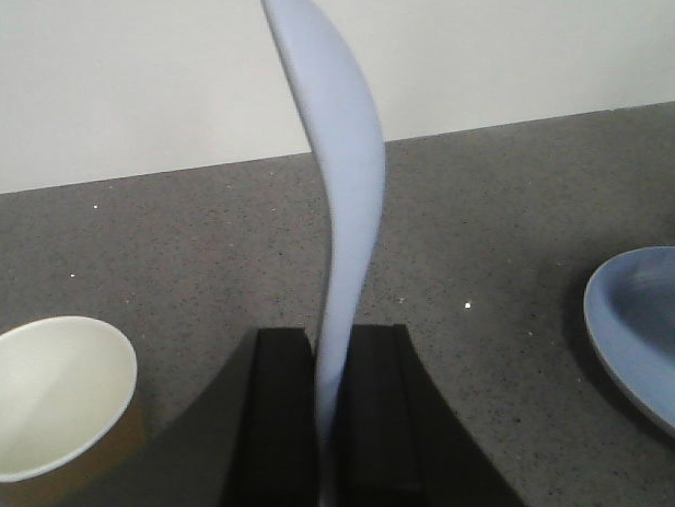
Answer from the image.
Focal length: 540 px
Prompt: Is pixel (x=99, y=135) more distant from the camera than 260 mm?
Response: yes

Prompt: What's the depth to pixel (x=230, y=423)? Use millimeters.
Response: Close to 79 mm.

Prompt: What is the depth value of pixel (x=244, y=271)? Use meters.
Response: About 0.510 m from the camera.

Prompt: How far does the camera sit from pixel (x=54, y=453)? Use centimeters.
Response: Maybe 30.7 cm.

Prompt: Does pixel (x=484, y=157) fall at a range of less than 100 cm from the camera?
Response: yes

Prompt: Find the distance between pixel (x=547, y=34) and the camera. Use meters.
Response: Its depth is about 0.670 m.

